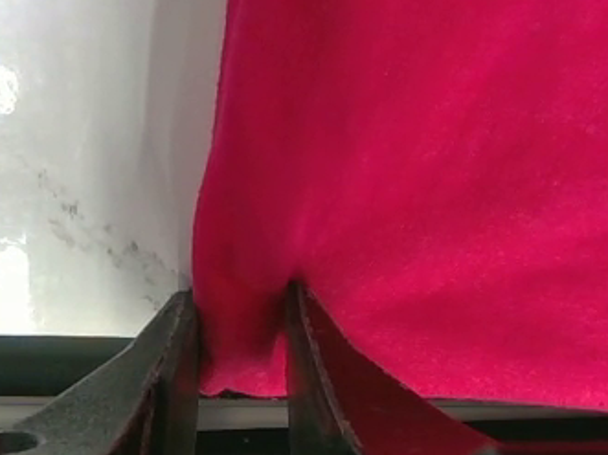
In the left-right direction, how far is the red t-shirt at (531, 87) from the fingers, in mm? Roughly 51 mm to the right.
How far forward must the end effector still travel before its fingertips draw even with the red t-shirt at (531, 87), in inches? 0.6 in along the approach axis.
